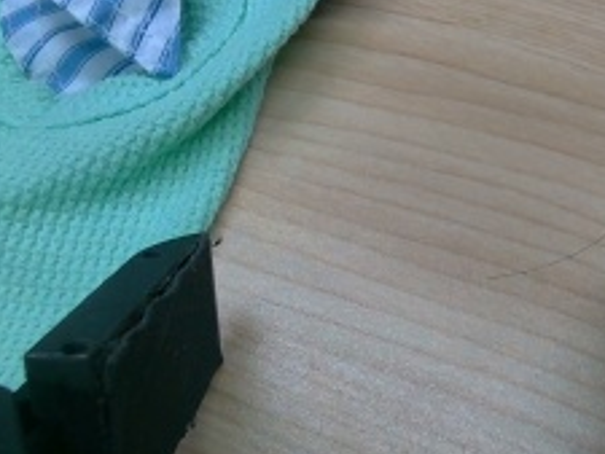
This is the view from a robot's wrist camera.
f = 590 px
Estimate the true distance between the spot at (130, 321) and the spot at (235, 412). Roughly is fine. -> Around 4 cm.
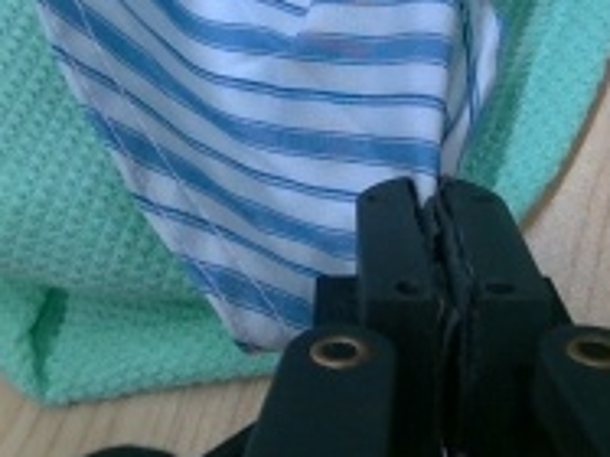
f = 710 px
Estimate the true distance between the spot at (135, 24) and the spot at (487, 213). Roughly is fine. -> Around 7 cm.
